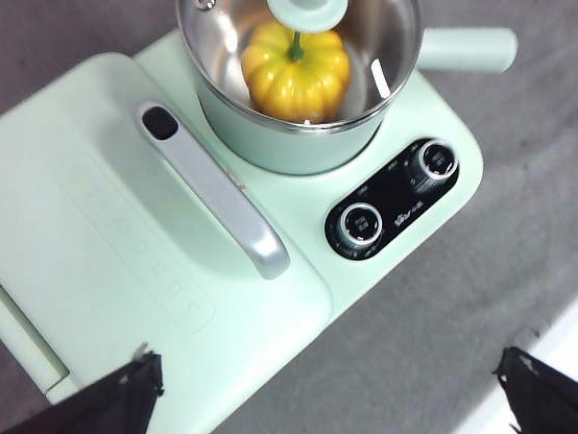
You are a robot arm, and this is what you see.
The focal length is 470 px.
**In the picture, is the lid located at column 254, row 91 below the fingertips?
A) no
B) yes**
A)

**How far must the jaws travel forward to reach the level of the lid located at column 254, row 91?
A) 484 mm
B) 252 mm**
B)

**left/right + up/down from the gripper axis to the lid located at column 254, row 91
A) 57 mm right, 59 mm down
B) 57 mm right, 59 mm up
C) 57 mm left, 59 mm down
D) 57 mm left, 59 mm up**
D)

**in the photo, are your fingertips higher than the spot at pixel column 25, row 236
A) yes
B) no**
B)

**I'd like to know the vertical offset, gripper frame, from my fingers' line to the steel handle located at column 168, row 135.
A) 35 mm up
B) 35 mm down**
A)

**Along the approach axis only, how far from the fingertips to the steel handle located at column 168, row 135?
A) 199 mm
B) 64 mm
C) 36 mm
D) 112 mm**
A)

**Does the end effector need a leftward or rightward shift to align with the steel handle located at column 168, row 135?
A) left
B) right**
A)

